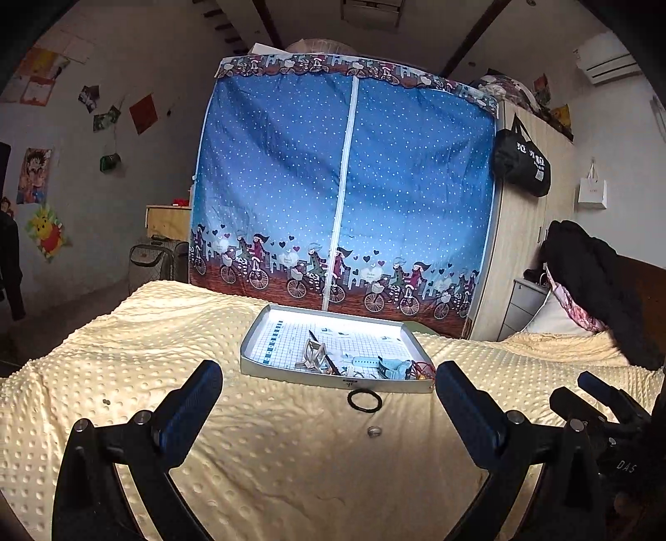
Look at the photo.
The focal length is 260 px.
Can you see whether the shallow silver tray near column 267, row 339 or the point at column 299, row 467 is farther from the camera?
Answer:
the shallow silver tray near column 267, row 339
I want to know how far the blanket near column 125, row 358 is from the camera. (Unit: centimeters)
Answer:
roughly 30.4 cm
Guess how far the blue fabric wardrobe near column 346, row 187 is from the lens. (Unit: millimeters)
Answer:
roughly 1077 mm
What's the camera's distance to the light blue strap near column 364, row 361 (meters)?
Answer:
roughly 0.483 m
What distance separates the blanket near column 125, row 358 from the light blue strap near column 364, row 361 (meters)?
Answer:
roughly 0.435 m
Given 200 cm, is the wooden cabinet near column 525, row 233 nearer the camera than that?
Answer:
yes
